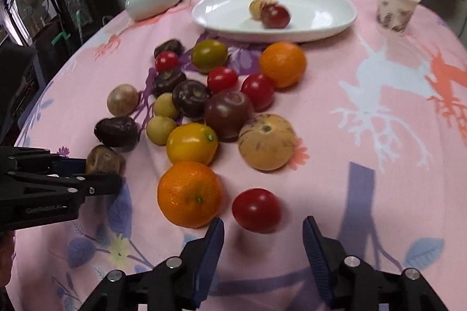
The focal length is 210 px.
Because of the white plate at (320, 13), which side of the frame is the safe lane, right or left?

left

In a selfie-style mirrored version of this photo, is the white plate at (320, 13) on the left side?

yes

